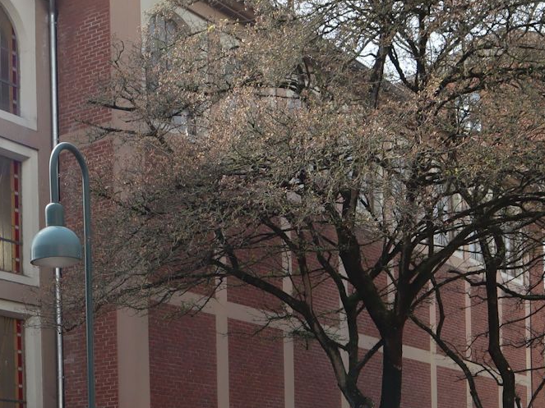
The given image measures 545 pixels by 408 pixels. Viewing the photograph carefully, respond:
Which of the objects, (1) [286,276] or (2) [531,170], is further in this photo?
(1) [286,276]

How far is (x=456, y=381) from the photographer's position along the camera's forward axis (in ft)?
125

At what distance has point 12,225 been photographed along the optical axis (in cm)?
2412

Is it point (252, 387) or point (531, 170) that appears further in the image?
point (252, 387)

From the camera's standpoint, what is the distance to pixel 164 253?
18.2 m

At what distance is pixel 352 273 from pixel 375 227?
1943 millimetres

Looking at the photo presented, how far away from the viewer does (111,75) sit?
75.9 feet

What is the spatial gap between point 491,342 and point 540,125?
27.7 ft

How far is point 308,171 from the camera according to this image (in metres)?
16.8

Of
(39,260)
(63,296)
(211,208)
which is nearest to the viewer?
(39,260)

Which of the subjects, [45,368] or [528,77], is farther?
[45,368]

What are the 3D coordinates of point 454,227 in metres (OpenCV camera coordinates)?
(2.34, 0.31, 18.67)

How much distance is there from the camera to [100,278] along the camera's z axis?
18761 millimetres

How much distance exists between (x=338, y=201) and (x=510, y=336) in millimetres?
25027

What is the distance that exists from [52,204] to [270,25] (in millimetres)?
4381

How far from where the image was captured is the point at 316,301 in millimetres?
30466

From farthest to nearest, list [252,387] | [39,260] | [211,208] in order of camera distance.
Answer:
[252,387] → [211,208] → [39,260]

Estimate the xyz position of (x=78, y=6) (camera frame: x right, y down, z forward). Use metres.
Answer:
(-3.41, -3.50, 24.68)

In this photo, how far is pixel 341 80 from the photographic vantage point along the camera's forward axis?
1822cm

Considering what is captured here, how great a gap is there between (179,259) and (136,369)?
5.10 metres

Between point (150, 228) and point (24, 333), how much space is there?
6508mm

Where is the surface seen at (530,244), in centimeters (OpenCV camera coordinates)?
(394, 62, 2231)

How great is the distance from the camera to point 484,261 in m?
24.1
